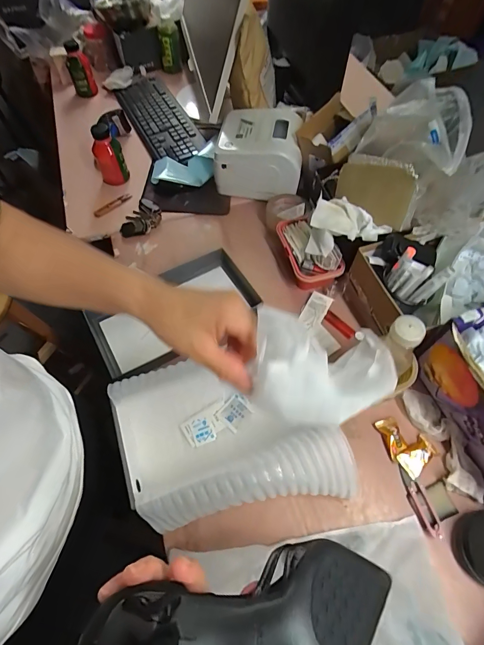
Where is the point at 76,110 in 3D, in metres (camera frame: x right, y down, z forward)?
(-0.515, -0.661, 1.055)

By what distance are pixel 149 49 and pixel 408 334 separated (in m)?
1.108

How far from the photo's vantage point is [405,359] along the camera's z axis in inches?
19.65

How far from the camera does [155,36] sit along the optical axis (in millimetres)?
976

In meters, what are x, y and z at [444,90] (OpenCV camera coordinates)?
(0.335, -0.384, 0.561)

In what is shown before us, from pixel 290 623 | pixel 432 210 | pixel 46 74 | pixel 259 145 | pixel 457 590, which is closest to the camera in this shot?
pixel 290 623

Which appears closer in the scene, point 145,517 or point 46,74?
point 145,517

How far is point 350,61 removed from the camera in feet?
3.721

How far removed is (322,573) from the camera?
247 mm

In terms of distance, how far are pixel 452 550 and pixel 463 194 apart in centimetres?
55.0

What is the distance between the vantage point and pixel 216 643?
8.61 inches

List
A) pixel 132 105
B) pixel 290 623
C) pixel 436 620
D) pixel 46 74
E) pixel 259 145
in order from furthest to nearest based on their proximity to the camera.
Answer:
pixel 46 74 > pixel 132 105 > pixel 259 145 > pixel 436 620 > pixel 290 623

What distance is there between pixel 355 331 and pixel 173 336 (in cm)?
45.9

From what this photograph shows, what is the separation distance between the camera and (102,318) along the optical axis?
0.650 m

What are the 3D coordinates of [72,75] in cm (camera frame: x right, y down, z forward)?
(-48.3, -70.5, 96.6)

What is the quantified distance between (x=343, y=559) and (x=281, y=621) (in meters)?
0.070

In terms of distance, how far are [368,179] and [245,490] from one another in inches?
23.36

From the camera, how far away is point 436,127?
550 mm

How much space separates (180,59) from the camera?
101.7cm

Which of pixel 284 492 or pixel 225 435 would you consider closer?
pixel 284 492

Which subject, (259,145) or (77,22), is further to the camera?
(77,22)

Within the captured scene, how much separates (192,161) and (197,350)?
25.94 inches

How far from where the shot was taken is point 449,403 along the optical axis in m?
0.541
